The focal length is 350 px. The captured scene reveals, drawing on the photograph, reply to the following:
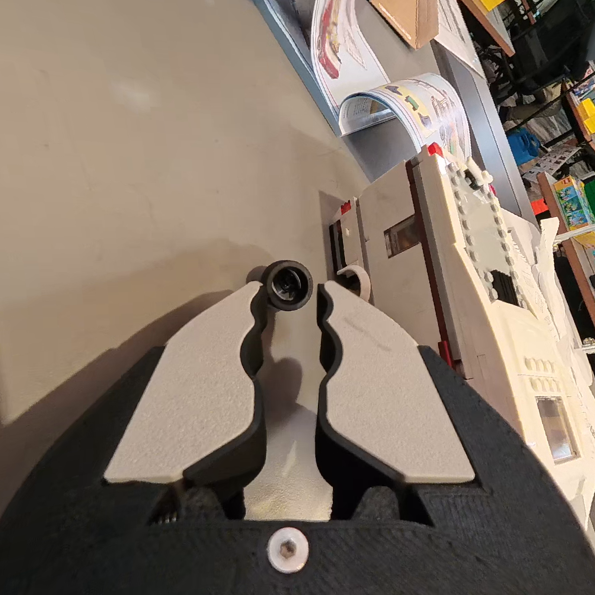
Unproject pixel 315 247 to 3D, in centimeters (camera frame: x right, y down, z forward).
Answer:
(1.1, -3.0, 20.7)

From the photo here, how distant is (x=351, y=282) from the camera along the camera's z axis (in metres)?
0.188

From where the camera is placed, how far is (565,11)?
2.976 meters

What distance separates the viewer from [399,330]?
100 millimetres

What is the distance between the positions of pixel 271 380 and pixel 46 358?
86 millimetres

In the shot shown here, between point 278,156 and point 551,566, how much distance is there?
21.0 centimetres

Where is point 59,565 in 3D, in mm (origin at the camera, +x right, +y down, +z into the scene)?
(-35, 40, 50)

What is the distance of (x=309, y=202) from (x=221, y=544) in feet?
0.632

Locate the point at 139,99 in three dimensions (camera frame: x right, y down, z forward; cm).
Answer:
(-7.3, -9.1, 16.4)

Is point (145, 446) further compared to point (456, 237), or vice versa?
point (456, 237)

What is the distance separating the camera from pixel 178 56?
0.619ft

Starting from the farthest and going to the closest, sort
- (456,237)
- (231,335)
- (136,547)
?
(456,237)
(231,335)
(136,547)

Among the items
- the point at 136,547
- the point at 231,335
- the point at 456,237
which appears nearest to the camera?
the point at 136,547

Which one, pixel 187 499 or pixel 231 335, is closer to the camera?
pixel 187 499

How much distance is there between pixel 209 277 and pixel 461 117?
0.277 metres

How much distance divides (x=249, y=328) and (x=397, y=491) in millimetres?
56

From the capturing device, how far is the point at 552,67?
10.214 ft

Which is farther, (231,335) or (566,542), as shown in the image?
(231,335)

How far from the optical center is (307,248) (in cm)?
20.2

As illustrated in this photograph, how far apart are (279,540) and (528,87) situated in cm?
431.1

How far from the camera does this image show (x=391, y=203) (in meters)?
0.169

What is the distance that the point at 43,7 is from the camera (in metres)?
0.149

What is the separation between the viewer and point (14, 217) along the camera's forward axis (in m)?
0.118
